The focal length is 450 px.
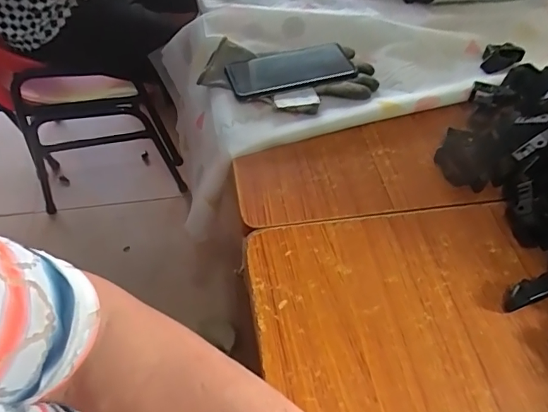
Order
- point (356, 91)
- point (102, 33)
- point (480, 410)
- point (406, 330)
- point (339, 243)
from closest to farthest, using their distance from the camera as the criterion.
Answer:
point (480, 410) → point (406, 330) → point (339, 243) → point (356, 91) → point (102, 33)

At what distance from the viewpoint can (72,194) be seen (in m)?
1.181

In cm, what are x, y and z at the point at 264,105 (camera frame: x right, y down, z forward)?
(-1.2, -12.3, 54.8)

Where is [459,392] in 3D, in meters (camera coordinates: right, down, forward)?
(0.151, 0.151, 0.362)

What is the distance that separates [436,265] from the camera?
1.405ft

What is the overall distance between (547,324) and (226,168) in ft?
1.176

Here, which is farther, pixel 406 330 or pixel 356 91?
pixel 356 91

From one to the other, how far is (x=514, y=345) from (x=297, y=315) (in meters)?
0.189

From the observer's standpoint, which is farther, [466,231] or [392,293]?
[466,231]

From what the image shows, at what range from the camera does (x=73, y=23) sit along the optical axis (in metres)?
0.821

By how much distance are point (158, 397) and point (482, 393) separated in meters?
0.256

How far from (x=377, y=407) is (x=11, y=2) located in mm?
867

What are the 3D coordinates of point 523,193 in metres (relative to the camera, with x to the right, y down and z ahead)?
(0.247, -0.013, 0.442)

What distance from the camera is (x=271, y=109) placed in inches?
21.45

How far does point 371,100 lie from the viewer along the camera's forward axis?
0.551 meters

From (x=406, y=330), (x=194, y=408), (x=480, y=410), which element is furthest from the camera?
(x=406, y=330)

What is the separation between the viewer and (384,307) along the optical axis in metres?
0.403

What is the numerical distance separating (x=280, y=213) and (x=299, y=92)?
0.571ft

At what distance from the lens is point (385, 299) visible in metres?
0.408

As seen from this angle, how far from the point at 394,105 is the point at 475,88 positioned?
0.097 metres

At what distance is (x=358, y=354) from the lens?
37.7cm

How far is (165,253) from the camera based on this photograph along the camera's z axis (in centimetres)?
109.5

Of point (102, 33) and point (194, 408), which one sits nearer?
point (194, 408)
